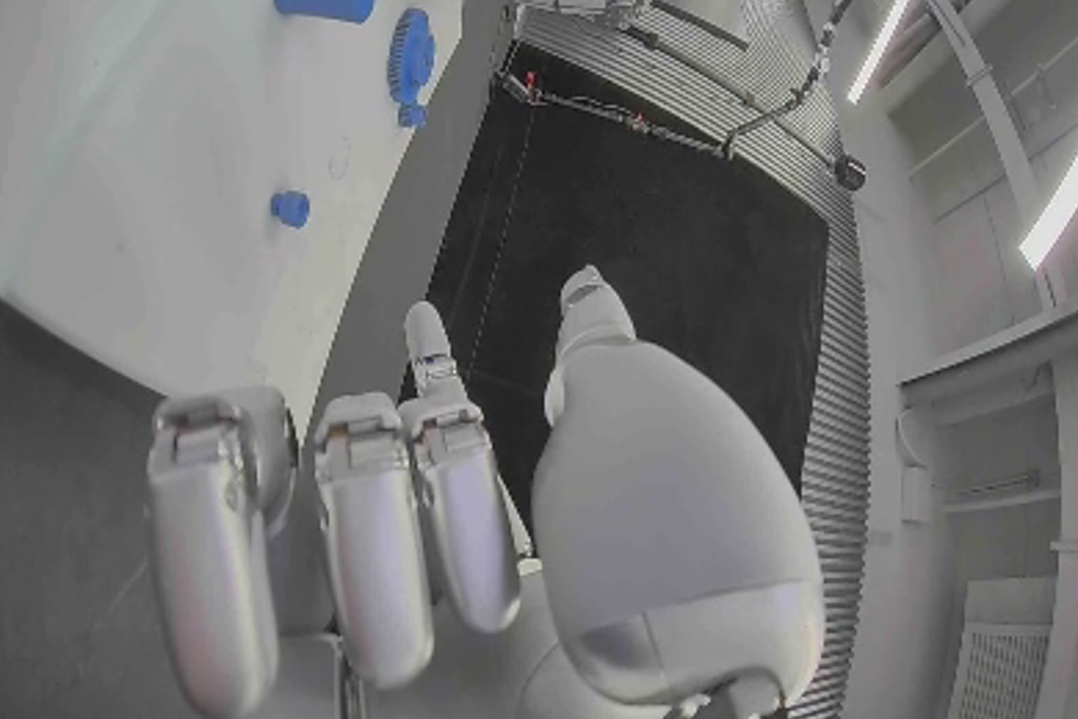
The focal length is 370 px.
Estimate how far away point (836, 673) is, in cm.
118.0
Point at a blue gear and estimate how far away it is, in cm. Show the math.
Location: (410, 62)
Edges: (401, 120), (420, 11)
Apparent size = sqrt((420 - 401)^2 + (120 - 11)^2) = 111 px
Real size ≈ 7.7 cm
Distance = focal length * real size / apparent size = 370 * 7.7 / 111 = 25.7 cm
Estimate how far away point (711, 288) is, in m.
1.20
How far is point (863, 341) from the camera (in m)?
1.41
